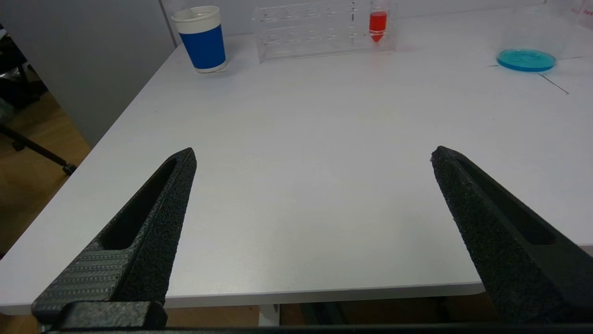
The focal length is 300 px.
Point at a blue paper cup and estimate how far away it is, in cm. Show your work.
Position in the image: (196, 20)
Edges: (183, 42), (222, 37)
Size in pixels = √((222 − 183)² + (42 − 37)²) = 39 px
True size ≈ 6.4 cm
Distance from the camera = focal length × true size / size in pixels = 300 × 6.4 / 39 = 49.2 cm
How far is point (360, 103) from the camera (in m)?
0.388
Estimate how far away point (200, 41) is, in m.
0.481
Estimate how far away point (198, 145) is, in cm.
36.1
